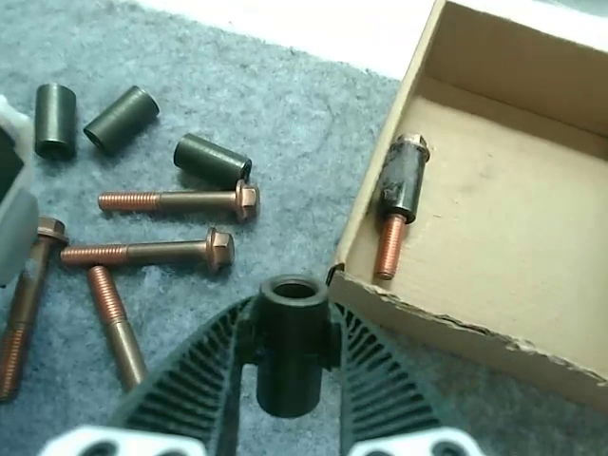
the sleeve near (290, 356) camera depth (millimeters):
109
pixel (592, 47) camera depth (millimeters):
204
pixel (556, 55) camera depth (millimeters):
213
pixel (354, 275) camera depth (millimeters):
199
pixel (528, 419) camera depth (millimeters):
181
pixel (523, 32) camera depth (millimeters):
209
